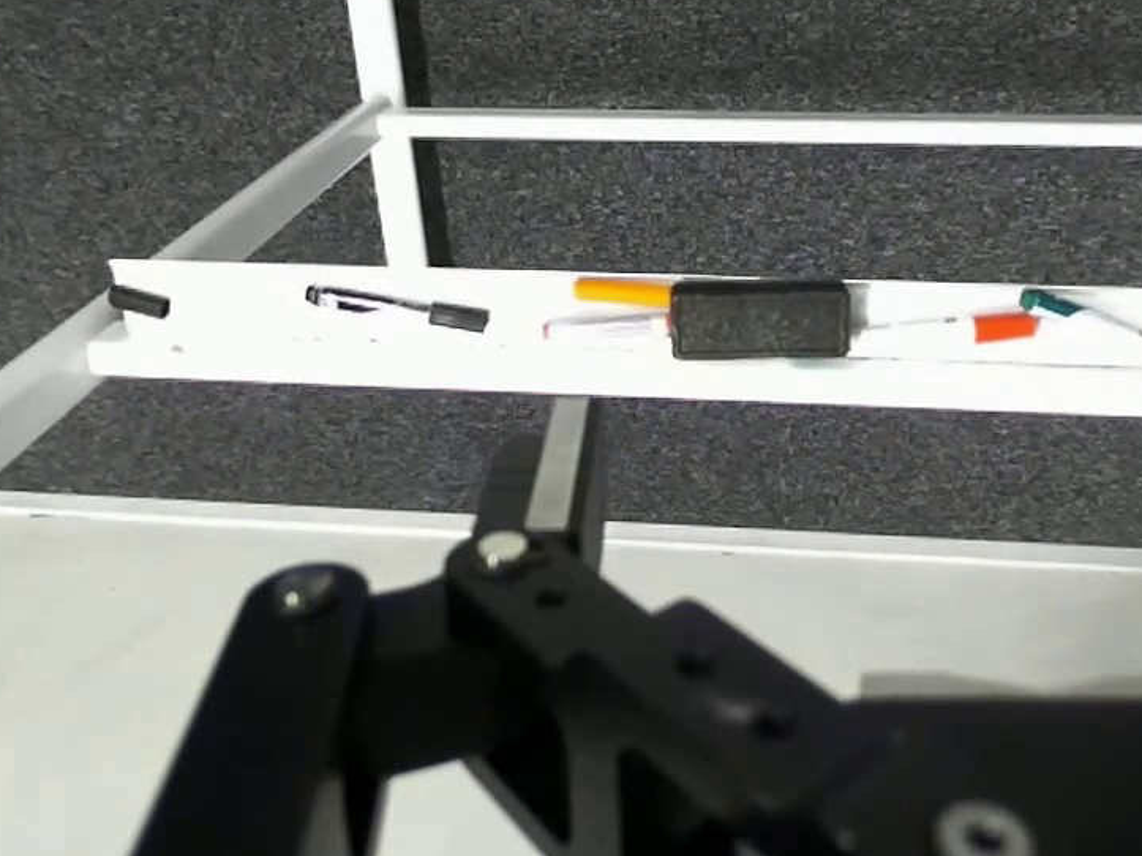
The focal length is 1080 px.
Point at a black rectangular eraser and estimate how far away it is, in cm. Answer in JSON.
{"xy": [760, 319], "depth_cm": 76.6}
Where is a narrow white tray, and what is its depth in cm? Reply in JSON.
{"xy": [239, 319], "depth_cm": 83.3}
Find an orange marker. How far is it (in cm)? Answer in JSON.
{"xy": [621, 292], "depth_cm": 78.7}
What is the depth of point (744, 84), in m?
1.508
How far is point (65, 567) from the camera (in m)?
0.605
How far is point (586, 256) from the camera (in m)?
1.649
